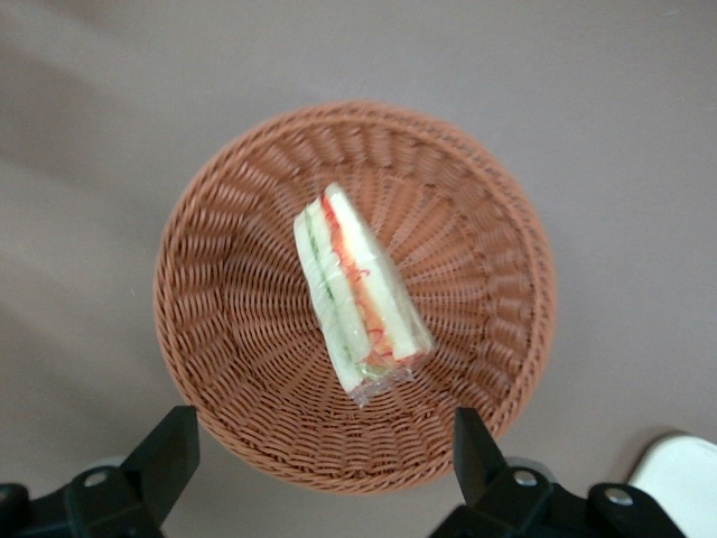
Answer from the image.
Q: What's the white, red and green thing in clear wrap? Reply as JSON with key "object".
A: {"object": "sandwich"}
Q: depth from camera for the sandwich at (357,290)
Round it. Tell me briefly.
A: Around 27 cm.
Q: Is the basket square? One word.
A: Round
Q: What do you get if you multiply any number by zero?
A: Always zero
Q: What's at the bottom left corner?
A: A black gripper finger
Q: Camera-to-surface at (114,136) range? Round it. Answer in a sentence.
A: That's 35 cm.
